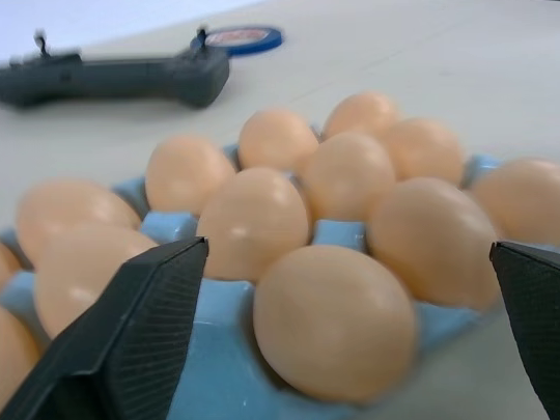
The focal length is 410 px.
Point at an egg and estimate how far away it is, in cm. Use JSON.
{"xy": [335, 322], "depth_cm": 10.5}
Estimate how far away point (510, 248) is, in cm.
9.3
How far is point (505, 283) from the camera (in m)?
0.10
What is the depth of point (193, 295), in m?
0.09
